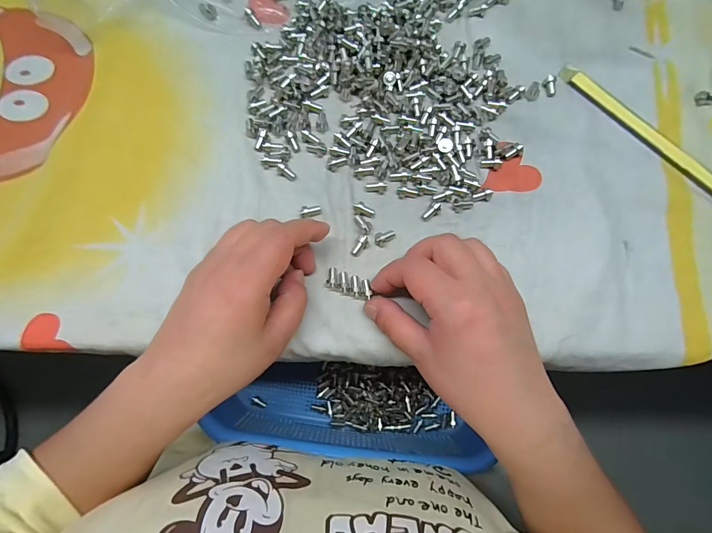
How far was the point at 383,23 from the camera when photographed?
0.309m

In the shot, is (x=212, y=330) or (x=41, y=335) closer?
(x=212, y=330)

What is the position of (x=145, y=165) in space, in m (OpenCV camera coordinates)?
(-0.160, -0.077, 0.292)

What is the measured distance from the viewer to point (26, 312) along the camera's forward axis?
27.1cm

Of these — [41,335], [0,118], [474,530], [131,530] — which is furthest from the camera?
[0,118]

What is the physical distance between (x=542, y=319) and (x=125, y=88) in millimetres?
362

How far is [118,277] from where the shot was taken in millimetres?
274

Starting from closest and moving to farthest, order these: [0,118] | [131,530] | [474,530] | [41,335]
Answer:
[131,530] → [474,530] → [41,335] → [0,118]

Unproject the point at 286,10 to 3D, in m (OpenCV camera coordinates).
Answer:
(-0.058, -0.215, 0.322)

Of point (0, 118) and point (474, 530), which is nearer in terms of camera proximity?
point (474, 530)

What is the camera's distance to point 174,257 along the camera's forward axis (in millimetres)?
278

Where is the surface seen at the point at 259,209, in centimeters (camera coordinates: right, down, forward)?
(-7.2, -4.2, 28.5)

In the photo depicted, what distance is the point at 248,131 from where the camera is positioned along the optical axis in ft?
0.977

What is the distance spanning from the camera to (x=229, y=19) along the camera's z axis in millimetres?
319

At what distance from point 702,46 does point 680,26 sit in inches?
0.98

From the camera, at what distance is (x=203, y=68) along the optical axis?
30.9 centimetres

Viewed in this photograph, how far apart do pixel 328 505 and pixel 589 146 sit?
0.314 m

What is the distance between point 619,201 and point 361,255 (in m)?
0.200

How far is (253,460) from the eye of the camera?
0.245 meters

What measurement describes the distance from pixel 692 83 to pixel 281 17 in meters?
0.341

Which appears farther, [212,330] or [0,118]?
[0,118]

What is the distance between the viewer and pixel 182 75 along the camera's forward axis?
0.309 meters

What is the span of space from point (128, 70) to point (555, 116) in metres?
0.342
